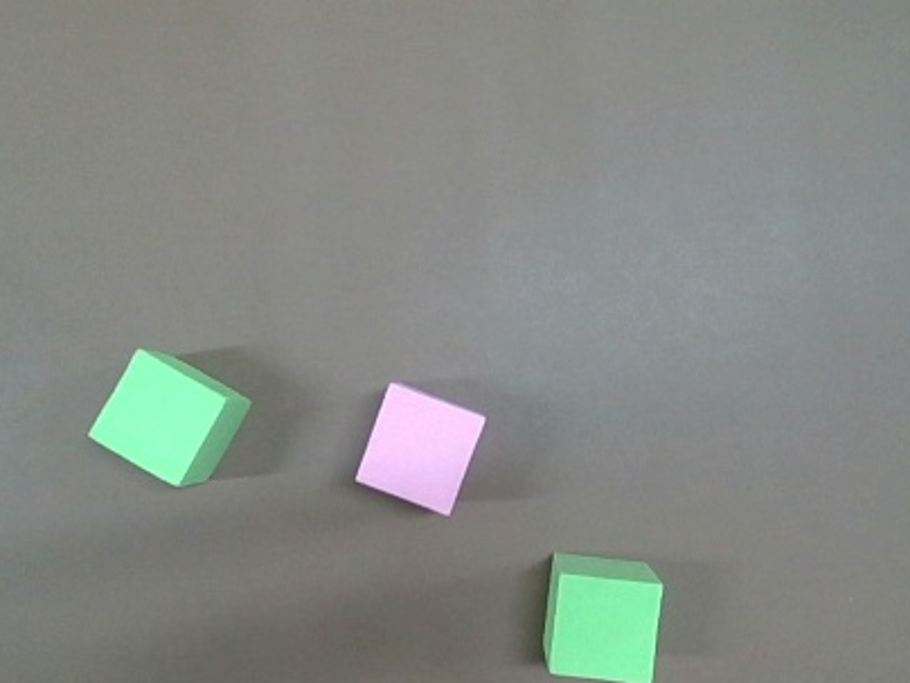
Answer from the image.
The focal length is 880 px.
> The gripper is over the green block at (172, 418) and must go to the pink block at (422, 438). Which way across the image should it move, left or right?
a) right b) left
a)
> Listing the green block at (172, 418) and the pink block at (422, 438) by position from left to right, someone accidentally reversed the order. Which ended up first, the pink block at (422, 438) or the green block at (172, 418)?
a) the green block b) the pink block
b)
